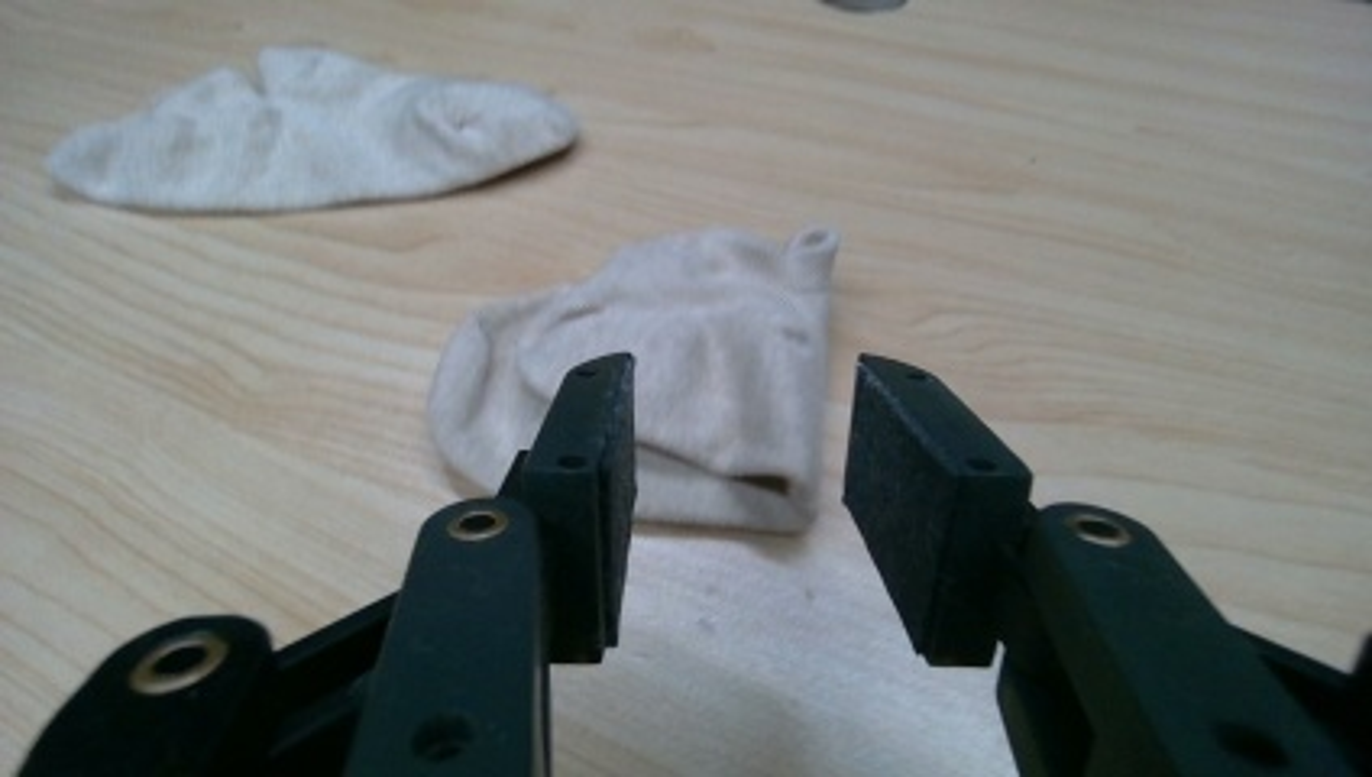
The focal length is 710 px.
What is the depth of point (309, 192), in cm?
23.7
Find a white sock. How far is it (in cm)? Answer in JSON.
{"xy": [707, 299], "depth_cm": 17.2}
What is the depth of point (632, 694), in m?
0.132
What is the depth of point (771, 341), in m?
0.161
